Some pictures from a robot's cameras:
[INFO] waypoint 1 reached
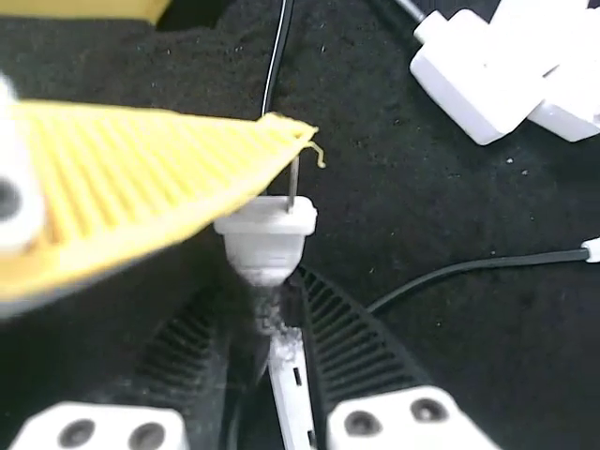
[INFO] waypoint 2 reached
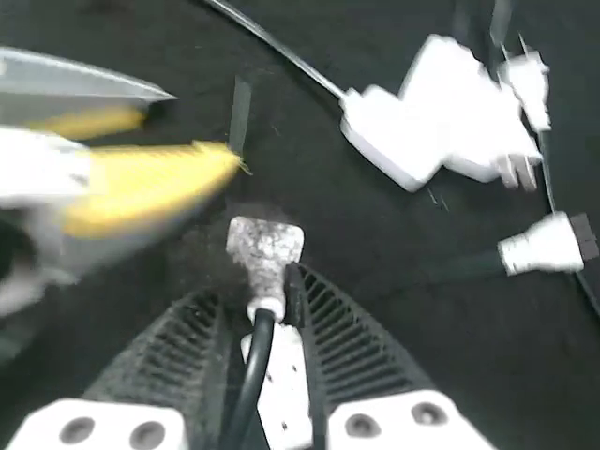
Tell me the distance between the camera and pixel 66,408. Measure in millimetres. 75
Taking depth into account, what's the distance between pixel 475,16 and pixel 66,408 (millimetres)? 283
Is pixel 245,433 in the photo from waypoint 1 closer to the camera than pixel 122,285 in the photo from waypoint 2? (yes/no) yes
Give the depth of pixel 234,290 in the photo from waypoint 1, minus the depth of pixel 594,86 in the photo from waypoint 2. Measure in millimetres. -135
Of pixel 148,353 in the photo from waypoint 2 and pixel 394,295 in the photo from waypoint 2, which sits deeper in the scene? pixel 394,295 in the photo from waypoint 2
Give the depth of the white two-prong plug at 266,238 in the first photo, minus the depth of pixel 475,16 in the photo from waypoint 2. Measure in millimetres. -145
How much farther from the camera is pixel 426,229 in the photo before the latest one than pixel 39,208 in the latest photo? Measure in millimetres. 84
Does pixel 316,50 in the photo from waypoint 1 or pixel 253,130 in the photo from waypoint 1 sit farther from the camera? pixel 316,50 in the photo from waypoint 1
